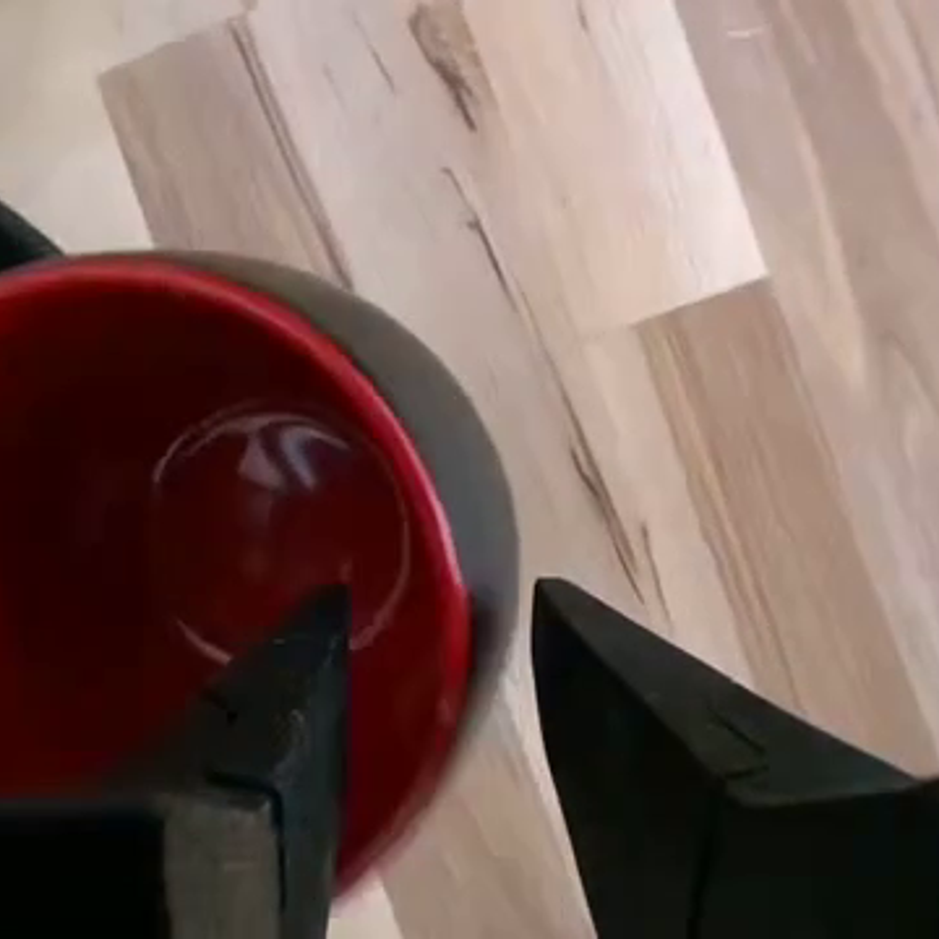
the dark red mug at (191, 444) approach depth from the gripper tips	6 cm.
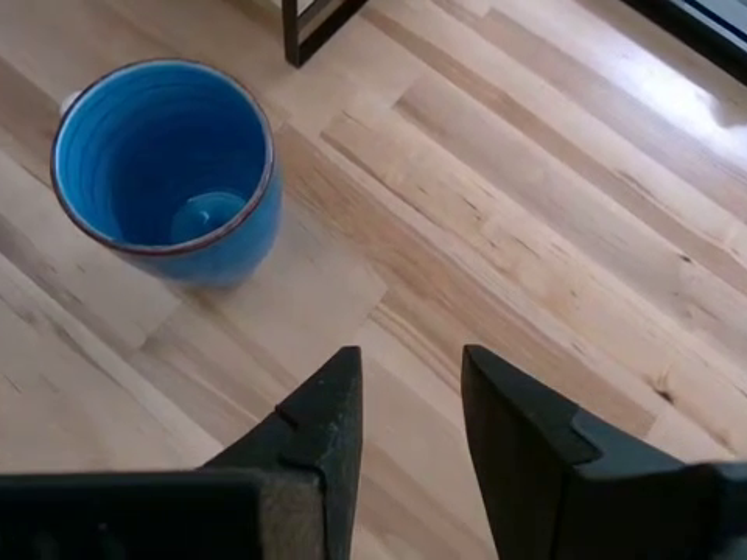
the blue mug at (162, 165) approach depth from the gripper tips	17 cm.
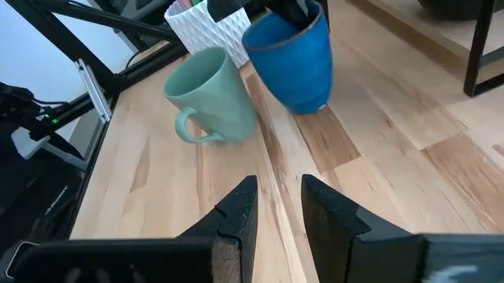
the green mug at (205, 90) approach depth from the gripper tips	18 cm.
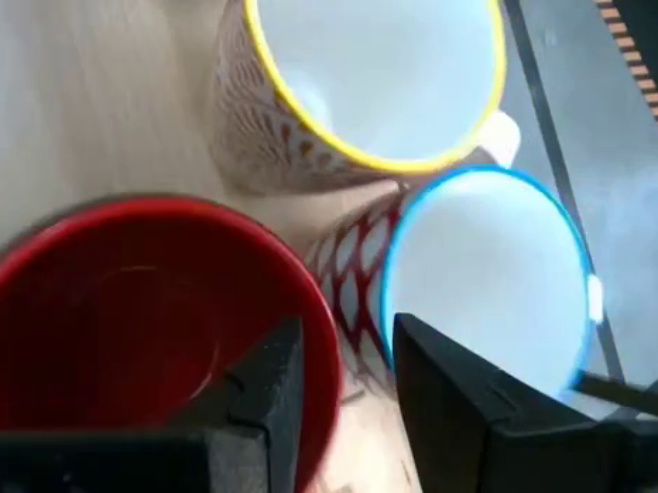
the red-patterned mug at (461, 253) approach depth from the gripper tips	4 cm.
